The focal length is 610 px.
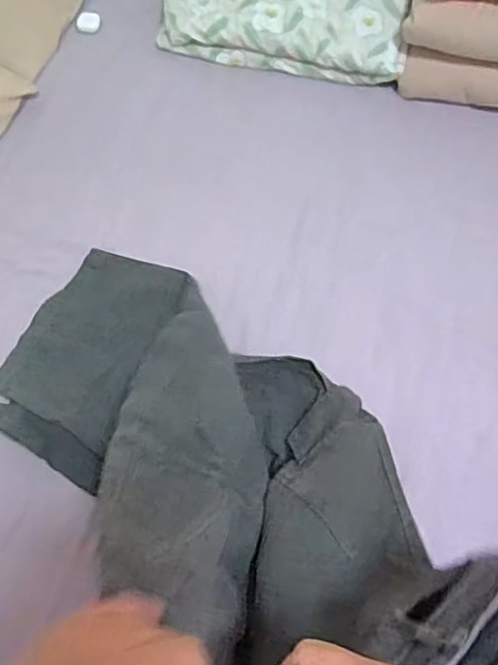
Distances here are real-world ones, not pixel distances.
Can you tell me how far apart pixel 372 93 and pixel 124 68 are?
0.474 m

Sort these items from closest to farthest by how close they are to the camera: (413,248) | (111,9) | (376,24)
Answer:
(413,248)
(376,24)
(111,9)

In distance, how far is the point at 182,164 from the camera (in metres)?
1.059

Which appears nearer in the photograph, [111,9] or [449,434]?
[449,434]

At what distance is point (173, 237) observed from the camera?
1008 mm

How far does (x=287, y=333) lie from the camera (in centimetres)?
89.4

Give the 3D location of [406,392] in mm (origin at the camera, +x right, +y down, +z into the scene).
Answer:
(217, 83, 851)

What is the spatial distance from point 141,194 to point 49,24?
398 mm

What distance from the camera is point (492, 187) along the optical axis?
991mm

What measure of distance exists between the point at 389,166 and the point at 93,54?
59.1cm

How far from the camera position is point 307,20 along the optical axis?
3.493 feet

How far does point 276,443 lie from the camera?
0.804 metres

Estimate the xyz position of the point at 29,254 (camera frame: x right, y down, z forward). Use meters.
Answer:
(-0.354, -0.125, 0.971)

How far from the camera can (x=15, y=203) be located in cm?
99.2

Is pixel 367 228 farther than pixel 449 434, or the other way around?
pixel 367 228

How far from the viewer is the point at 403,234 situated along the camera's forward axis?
93.9 cm

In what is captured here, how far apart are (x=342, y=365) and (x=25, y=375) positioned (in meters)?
0.431

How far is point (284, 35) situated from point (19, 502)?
872 millimetres

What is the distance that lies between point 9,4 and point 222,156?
0.504m

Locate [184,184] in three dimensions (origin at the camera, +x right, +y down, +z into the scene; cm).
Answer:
(-11.1, -25.5, 104.4)

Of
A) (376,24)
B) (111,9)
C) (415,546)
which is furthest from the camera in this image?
(111,9)

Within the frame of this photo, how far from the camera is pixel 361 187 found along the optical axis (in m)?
0.997

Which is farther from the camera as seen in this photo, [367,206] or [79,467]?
[367,206]
